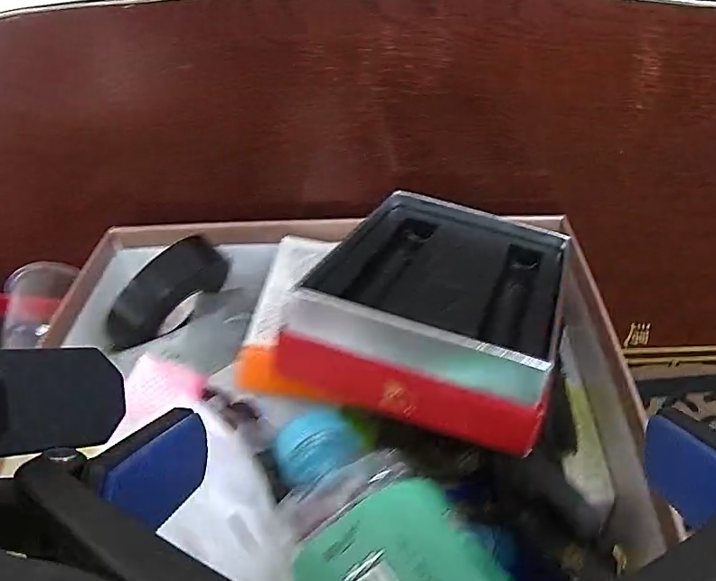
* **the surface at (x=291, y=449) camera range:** 26 cm
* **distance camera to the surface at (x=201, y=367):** 30 cm
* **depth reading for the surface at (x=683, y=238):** 36 cm
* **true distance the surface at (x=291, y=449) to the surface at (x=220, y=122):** 18 cm
